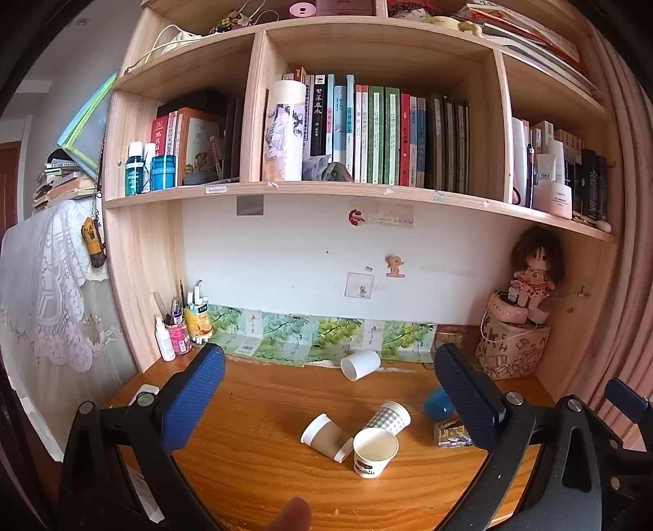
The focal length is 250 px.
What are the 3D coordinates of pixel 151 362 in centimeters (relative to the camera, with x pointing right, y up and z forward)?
(-50.4, -25.4, 55.5)

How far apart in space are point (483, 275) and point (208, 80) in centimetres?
87.9

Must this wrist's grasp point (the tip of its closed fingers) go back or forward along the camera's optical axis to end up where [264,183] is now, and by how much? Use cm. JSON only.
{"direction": "forward", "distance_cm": 20.2}

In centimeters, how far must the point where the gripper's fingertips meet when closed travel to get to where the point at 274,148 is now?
31.5

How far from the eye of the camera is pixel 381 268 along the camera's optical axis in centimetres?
65.6

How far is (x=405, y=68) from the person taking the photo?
0.369m

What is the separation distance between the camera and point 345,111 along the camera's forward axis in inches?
16.20

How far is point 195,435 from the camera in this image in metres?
0.378

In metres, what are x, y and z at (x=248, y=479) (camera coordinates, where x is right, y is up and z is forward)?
(-0.136, -0.356, 0.308)

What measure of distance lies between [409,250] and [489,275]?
0.265 m

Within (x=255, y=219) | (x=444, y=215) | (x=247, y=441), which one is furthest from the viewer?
(x=255, y=219)

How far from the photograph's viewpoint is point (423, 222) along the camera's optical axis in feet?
1.989

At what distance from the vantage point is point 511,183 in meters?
0.285

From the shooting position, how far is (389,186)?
12.34 inches

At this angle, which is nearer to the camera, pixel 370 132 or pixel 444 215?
pixel 370 132

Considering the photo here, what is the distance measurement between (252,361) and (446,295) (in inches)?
22.66

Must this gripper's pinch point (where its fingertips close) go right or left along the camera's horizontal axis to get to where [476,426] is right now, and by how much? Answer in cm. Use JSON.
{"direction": "right", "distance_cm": 5.2}

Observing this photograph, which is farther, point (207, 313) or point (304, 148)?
point (207, 313)

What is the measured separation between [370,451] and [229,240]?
0.632 m

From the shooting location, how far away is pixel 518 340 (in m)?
0.509

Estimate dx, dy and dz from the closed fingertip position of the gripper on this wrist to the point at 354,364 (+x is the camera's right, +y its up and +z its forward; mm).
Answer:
(65, -187, 452)

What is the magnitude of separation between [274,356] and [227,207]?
1.463 feet

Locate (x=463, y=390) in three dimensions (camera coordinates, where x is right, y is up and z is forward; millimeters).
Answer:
(52, -45, 79)

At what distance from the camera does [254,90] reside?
29.3 centimetres

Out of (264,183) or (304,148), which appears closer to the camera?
(264,183)

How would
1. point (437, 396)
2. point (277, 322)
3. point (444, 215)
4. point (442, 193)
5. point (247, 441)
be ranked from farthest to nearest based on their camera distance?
point (277, 322) > point (444, 215) > point (437, 396) > point (247, 441) > point (442, 193)

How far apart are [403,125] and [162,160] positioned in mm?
520
